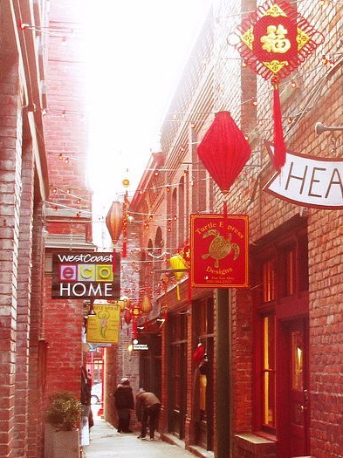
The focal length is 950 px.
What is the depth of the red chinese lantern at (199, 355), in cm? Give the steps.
Endpoints: (203, 344), (194, 364)
Real span ≈ 38.0 cm
Span in the image = sqrt((203 - 194)^2 + (364 - 344)^2) = 22 px
Depth = focal length * real span / span in the image = 950 * 38.0 / 22 = 1640.9 cm
